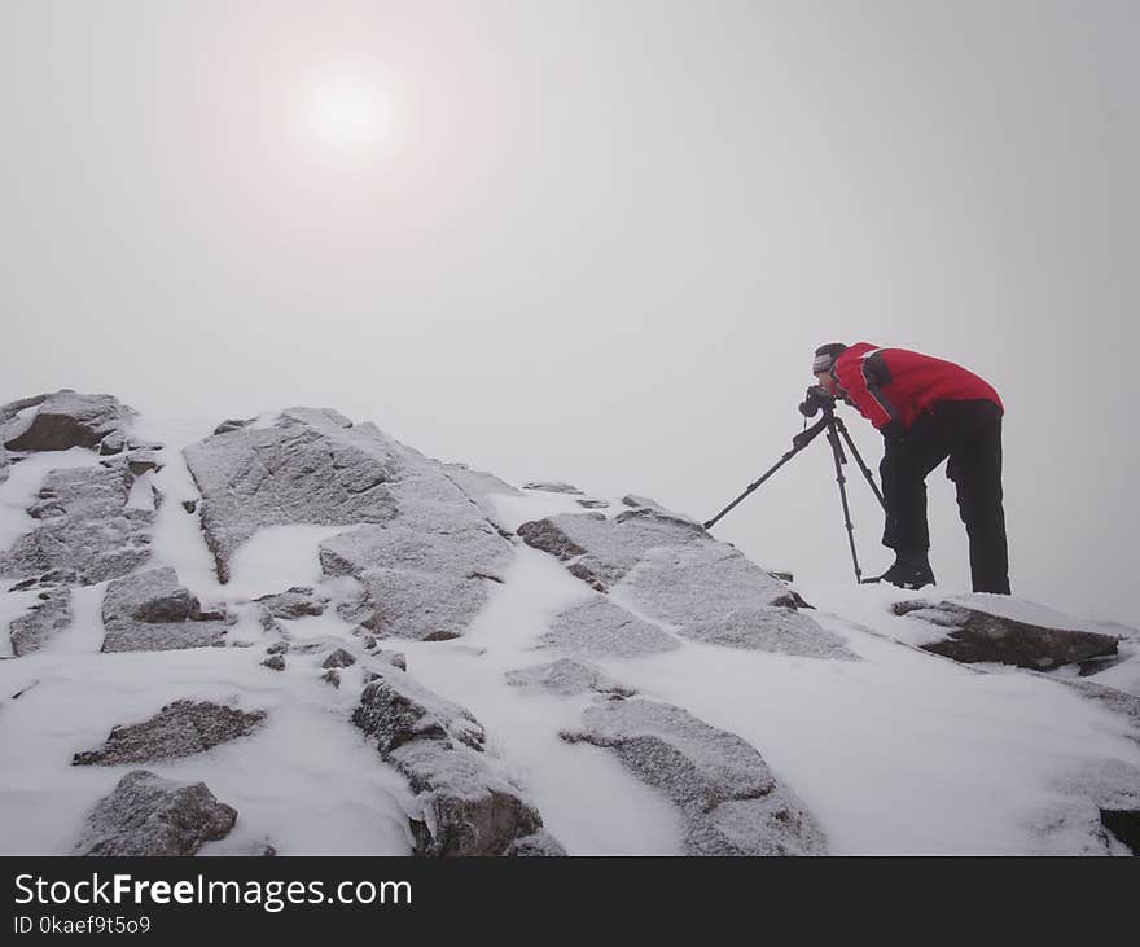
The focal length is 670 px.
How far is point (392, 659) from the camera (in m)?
3.770
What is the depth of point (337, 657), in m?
3.344
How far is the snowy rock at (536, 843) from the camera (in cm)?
235.5
